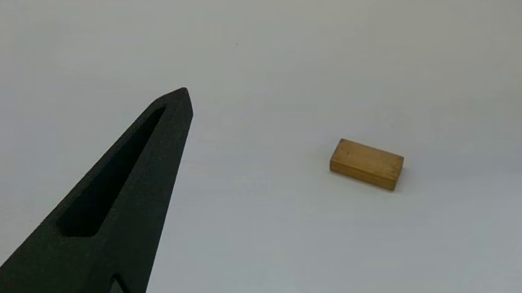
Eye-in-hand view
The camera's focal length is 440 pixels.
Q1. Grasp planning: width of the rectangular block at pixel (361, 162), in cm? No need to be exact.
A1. approx. 3 cm

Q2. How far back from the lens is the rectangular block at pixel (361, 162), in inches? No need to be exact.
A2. approx. 14 in

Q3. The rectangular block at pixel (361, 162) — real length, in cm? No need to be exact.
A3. approx. 6 cm

